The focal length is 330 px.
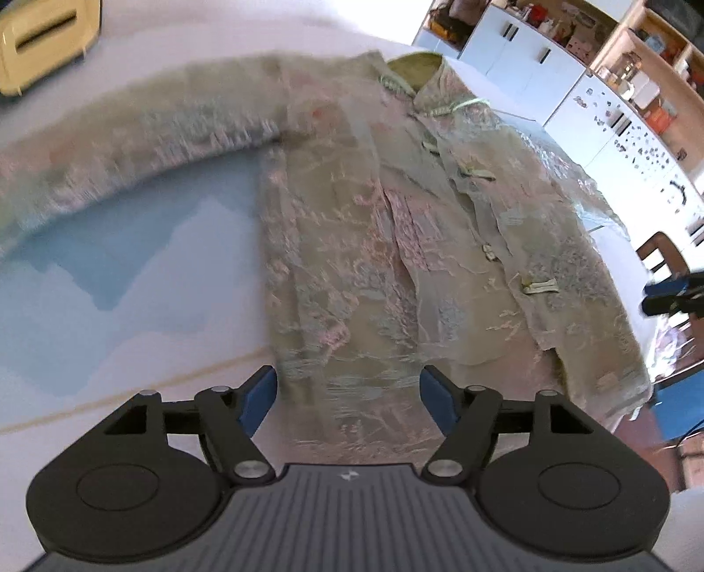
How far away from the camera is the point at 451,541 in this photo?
0.134 feet

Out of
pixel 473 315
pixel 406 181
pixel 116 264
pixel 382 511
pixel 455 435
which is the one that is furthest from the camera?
pixel 406 181

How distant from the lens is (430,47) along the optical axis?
2.16 m

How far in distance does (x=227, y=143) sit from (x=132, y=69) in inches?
8.00

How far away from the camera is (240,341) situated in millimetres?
160

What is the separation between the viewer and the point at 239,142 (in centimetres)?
19.1

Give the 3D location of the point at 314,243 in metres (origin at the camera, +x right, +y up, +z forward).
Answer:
(-0.022, 0.031, 0.191)

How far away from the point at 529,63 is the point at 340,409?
2395 mm

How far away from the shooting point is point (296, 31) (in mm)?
367

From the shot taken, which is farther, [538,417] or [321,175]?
[321,175]

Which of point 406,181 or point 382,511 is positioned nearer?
point 382,511

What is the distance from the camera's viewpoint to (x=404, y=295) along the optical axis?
0.19m

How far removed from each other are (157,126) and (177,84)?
0.06m

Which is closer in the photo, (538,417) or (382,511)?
(382,511)

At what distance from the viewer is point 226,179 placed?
20.2cm

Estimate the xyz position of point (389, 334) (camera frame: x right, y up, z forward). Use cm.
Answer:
(2.0, -2.1, 17.9)

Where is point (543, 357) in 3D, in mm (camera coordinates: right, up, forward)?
(140, -44, 211)

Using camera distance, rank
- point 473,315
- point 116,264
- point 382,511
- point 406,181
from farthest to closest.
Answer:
point 406,181 > point 473,315 > point 116,264 > point 382,511

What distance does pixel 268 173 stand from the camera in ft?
0.69

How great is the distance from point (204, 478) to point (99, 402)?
11.4 centimetres

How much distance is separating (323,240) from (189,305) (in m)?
0.09

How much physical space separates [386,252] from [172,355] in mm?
138

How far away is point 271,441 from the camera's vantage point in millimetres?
139
